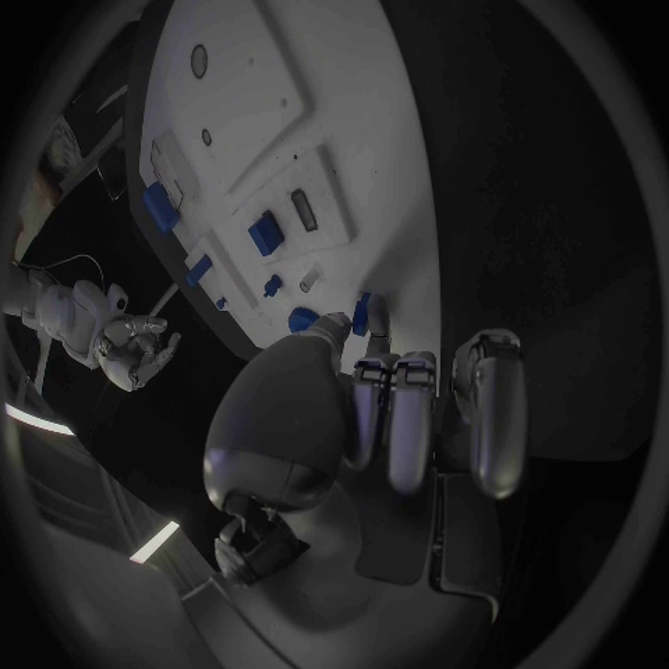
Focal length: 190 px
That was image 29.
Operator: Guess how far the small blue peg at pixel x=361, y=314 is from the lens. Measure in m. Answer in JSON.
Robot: {"result_m": 0.133}
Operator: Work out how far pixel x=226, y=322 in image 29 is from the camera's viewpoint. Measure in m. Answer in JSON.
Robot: {"result_m": 0.440}
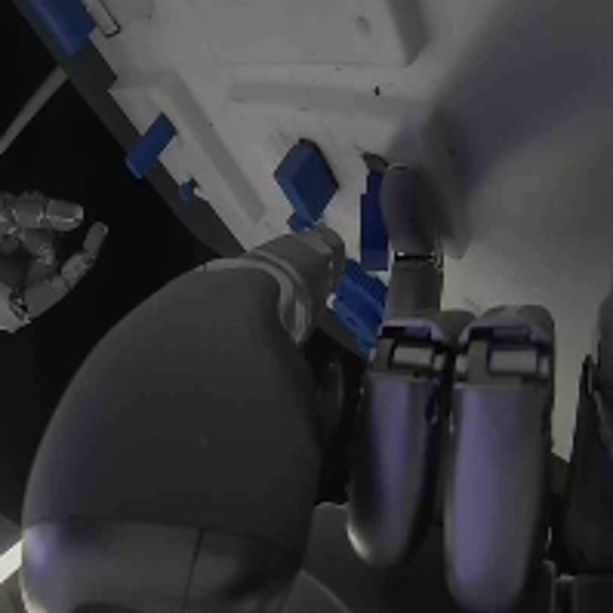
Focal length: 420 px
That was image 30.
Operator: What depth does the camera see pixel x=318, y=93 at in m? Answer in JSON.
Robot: {"result_m": 0.138}
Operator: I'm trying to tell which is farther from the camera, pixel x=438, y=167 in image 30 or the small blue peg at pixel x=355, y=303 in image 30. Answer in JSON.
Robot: {"result": "small blue peg at pixel x=355, y=303 in image 30"}
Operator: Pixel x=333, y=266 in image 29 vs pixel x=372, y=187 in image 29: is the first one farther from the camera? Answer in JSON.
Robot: {"result": true}
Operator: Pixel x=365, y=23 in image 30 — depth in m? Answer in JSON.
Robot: {"result_m": 0.091}
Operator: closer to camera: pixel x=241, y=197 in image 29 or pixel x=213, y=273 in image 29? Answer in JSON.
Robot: {"result": "pixel x=241, y=197 in image 29"}
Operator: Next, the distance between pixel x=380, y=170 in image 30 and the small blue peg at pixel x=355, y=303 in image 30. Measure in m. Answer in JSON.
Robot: {"result_m": 0.118}
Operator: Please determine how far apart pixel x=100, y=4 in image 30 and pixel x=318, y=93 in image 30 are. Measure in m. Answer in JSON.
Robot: {"result_m": 0.128}
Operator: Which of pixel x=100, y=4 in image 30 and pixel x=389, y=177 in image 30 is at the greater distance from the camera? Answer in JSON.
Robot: {"result": "pixel x=100, y=4 in image 30"}
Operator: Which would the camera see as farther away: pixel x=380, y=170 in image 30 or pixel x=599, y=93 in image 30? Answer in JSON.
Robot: {"result": "pixel x=380, y=170 in image 30"}
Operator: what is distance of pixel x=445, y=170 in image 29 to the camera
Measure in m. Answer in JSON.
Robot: {"result_m": 0.075}
